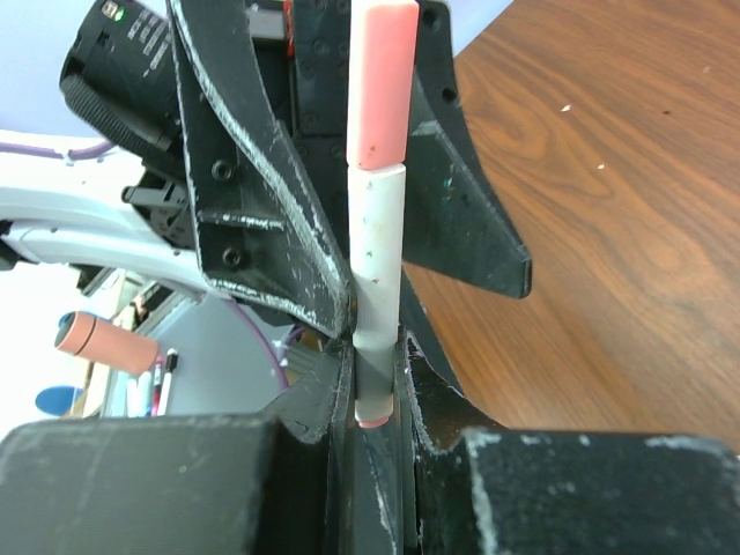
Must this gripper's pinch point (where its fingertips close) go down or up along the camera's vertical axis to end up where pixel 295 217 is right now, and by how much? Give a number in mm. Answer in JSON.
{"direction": "up", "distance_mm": 35}

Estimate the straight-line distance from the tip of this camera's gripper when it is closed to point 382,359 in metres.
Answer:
0.025

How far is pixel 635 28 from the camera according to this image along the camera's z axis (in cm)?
41.6

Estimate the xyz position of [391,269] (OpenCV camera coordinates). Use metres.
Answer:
(0.003, -0.004, 0.111)

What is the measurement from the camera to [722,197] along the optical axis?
0.301 meters

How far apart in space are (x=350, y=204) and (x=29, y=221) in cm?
38.0

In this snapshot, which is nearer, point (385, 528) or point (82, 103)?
point (82, 103)

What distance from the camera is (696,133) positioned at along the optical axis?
0.333 metres

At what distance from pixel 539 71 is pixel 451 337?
302 millimetres

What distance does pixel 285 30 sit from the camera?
150 millimetres

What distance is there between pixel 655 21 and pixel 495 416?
37.9 centimetres

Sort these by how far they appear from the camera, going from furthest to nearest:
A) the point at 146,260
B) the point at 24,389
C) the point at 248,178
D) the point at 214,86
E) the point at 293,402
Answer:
the point at 24,389
the point at 146,260
the point at 248,178
the point at 214,86
the point at 293,402

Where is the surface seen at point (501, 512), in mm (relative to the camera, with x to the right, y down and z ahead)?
(9, 16, 32)

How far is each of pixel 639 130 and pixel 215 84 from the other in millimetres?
359

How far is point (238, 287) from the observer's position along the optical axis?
0.505ft

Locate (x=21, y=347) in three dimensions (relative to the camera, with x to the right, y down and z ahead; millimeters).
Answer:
(-1768, 310, 2218)

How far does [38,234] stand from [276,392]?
269mm

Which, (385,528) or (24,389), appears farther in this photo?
(24,389)

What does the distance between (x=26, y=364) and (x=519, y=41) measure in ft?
8.517

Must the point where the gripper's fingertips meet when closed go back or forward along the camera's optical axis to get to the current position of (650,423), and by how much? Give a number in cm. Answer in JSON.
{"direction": "forward", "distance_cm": 12.1}

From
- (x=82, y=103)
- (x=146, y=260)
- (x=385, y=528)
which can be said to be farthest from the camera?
(x=146, y=260)

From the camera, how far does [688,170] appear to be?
0.324 meters

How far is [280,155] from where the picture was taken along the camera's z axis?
12.0 cm

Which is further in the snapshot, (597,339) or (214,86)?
(597,339)

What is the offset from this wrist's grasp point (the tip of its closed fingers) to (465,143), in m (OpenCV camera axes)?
(0.031, -0.066, 0.007)

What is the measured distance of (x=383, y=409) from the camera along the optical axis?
0.134 metres

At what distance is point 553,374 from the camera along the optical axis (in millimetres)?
322
